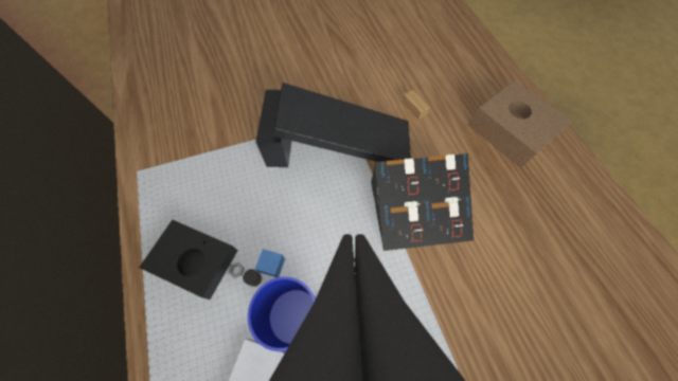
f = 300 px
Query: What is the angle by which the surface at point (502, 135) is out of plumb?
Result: 0 deg
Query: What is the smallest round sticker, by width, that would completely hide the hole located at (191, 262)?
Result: 3.9 centimetres
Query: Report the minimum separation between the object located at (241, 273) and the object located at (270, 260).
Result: 2.3 centimetres
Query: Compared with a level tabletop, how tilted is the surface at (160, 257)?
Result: 0 deg
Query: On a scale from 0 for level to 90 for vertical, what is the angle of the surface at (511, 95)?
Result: 1 deg
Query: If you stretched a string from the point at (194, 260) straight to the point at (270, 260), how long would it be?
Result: 11.7 centimetres
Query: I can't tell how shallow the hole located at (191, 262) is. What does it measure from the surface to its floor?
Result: 1.7 centimetres
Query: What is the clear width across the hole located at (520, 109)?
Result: 3.9 centimetres
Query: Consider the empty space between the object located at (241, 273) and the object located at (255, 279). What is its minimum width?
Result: 0.9 centimetres
